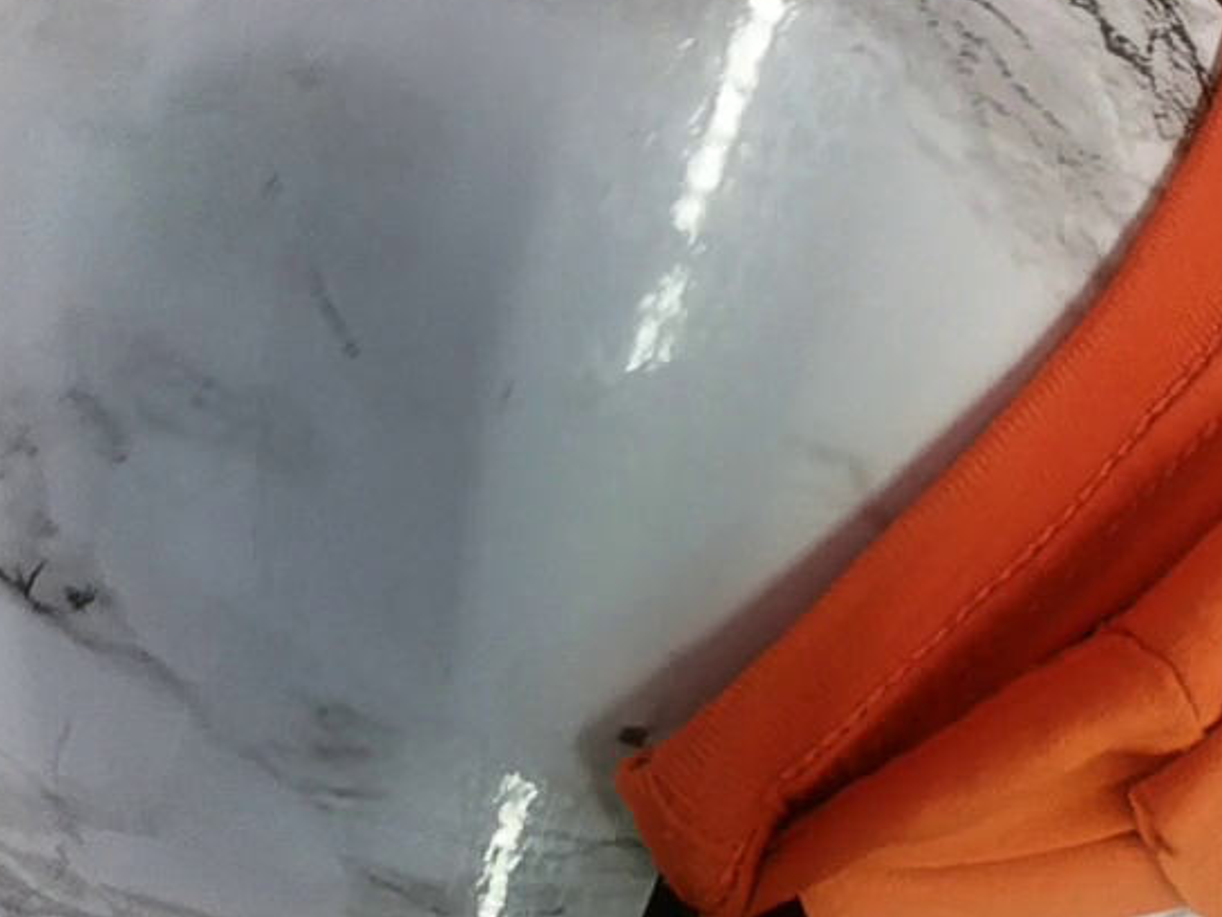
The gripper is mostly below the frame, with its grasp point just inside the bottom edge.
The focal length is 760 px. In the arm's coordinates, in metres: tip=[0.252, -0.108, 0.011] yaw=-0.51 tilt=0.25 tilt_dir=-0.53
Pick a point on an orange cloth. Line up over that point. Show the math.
Orange cloth: pixel (1113, 684)
Spot straight below the gripper: (726, 897)
Offset right in the image ≈ 0.047 m
Offset up in the image ≈ 0.031 m
Image right, in the arm's axes = (cos(yaw), sin(yaw)) = (cos(-0.51), sin(-0.51)) = (0.873, -0.488)
Image up, in the arm's axes = (-sin(yaw), cos(yaw)) = (0.488, 0.873)
Move = offset right × image right + offset up × image up = 0.047 × (0.873, -0.488) + 0.031 × (0.488, 0.873) = (0.056, 0.004) m
Target = tip + move = (0.252, -0.108) + (0.056, 0.004) = (0.308, -0.104) m
Length of the move = √(0.056² + 0.004²) = 0.056 m
Lined up to begin with (within 0.02 m)? 0.056 ≥ 0.02, so no
